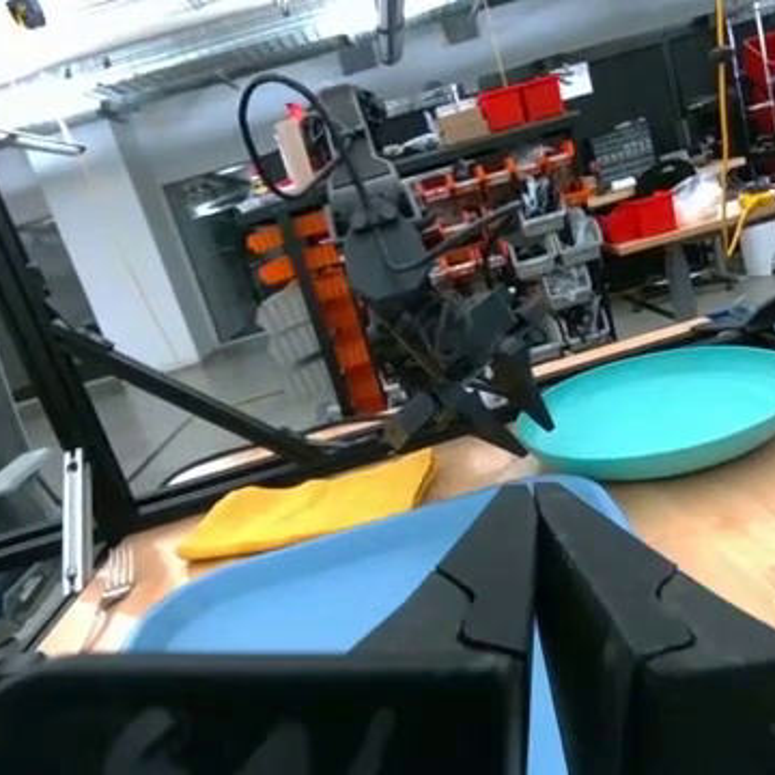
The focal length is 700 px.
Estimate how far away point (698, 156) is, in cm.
460.1
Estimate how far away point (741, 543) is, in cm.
43.1
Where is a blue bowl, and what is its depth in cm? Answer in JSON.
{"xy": [659, 416], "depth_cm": 64.1}
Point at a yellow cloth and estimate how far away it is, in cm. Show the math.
Position in the image: (263, 517)
Endpoints: (190, 532), (428, 483)
Size in the image = sqrt((428 - 190)**2 + (532 - 483)**2) = 243 px
Real size ~ 23.6 cm
Depth = focal length * real size / size in the image = 700 * 23.6 / 243 = 68.0 cm
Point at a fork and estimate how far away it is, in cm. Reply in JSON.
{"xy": [119, 580], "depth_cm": 63.6}
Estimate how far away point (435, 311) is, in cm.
56.4
